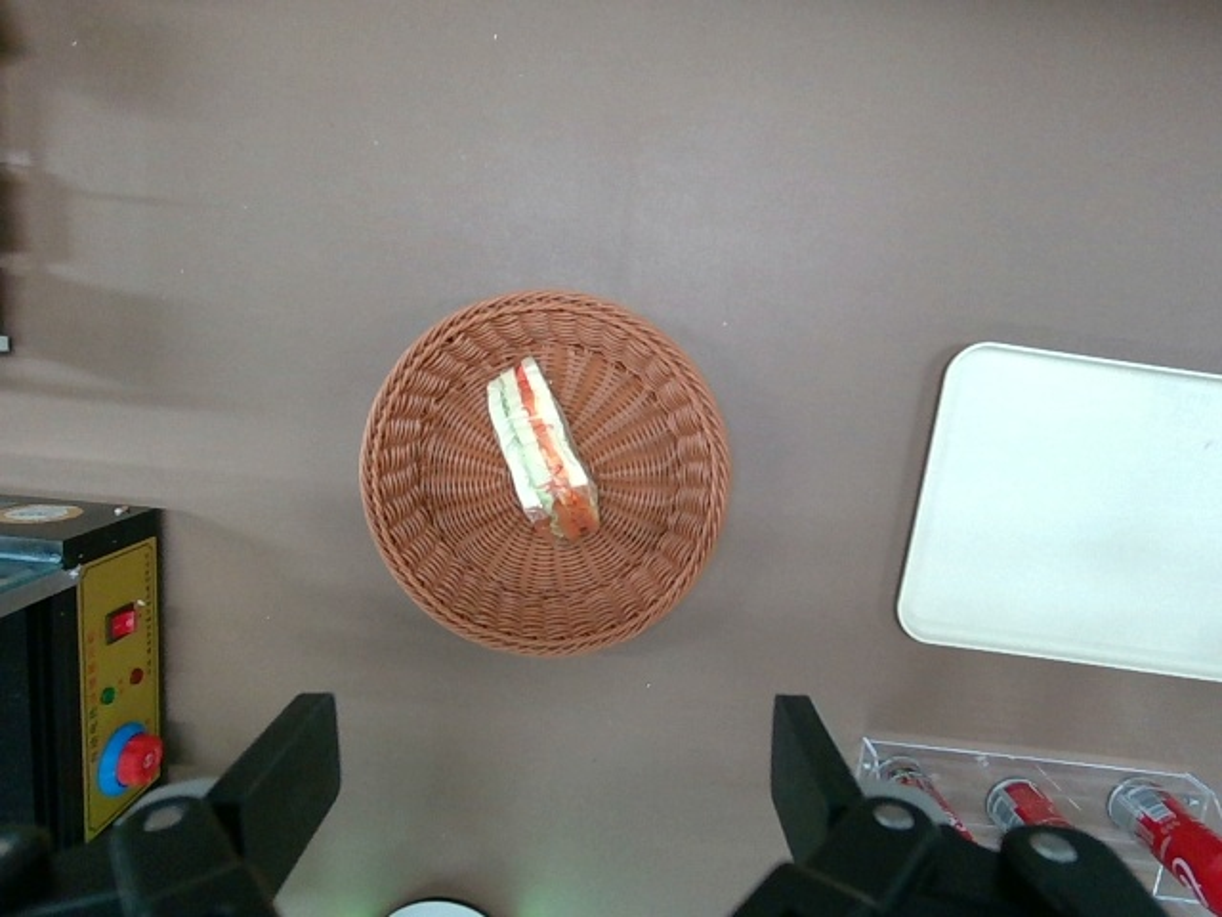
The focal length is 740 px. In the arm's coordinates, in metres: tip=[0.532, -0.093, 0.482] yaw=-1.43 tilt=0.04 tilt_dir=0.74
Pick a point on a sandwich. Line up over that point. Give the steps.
Sandwich: at (541, 447)
Spot straight below the gripper: (612, 457)
Offset right in the image ~ -0.049 m
Offset up in the image ~ 0.019 m
Image right, in the arm's axes = (cos(yaw), sin(yaw)) = (cos(-1.43), sin(-1.43)) = (0.140, -0.990)
Image up, in the arm's axes = (-sin(yaw), cos(yaw)) = (0.990, 0.140)
Move = offset right * image right + offset up * image up = -0.049 * (0.140, -0.990) + 0.019 * (0.990, 0.140) = (0.012, 0.051) m
New position = tip + move = (0.532, -0.093) + (0.012, 0.051) = (0.544, -0.042) m
Distance to move = sqrt(0.012**2 + 0.051**2) = 0.052 m
Lined up already (within 0.02 m)? 0.052 >= 0.02, so no
